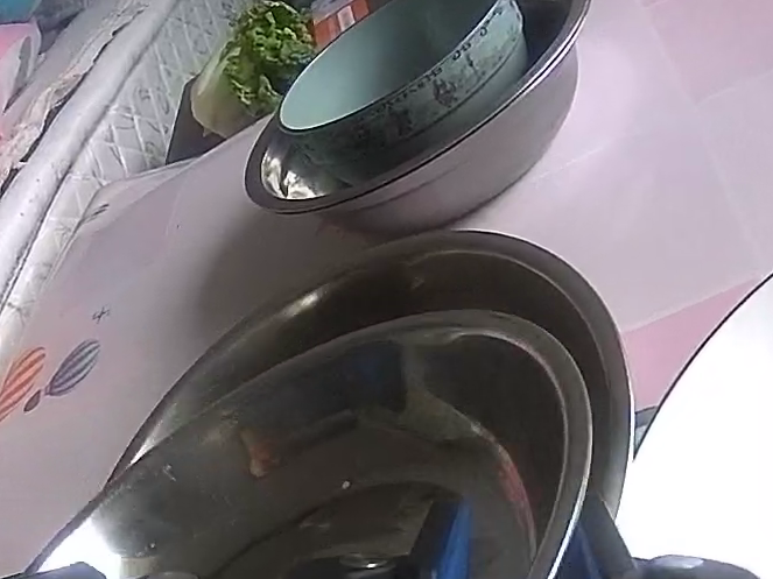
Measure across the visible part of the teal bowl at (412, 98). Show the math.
True size: about 10.6 cm
Opposite edges: (297, 143), (519, 9)
Size in the image = sqrt((519 - 297)^2 + (143 - 9)^2) = 259 px
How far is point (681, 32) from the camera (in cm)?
36.9
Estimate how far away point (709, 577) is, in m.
0.09
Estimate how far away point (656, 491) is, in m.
0.18
